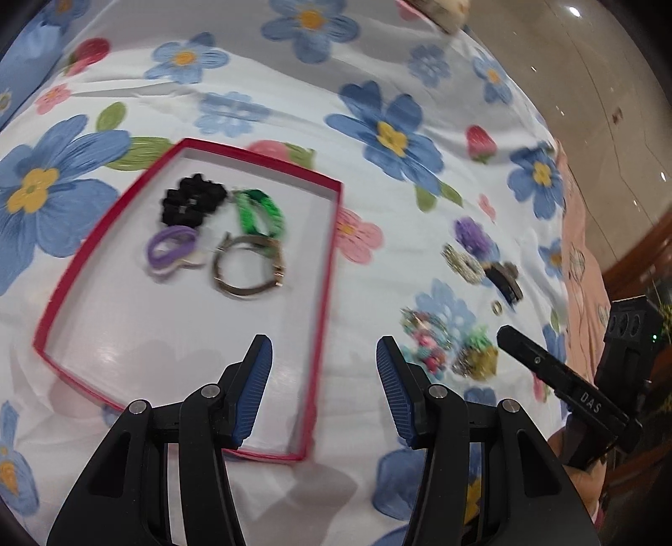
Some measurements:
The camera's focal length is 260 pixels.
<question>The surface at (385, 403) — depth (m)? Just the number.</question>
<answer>0.196</answer>
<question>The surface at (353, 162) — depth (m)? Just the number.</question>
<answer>0.363</answer>
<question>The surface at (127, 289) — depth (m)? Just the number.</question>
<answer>0.166</answer>
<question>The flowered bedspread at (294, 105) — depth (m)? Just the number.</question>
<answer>0.367</answer>
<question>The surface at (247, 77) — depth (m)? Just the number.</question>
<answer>0.330</answer>
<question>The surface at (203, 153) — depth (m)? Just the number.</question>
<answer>0.270</answer>
